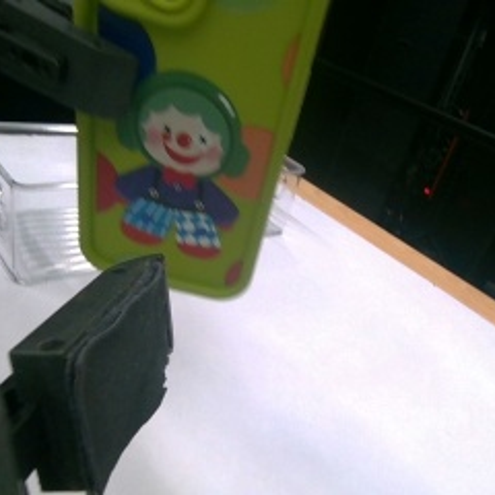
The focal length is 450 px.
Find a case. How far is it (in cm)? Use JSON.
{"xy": [180, 159], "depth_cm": 16.7}
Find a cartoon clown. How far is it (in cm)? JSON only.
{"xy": [180, 126], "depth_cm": 15.9}
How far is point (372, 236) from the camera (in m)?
0.588
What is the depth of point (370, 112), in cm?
163.3
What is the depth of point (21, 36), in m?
0.135
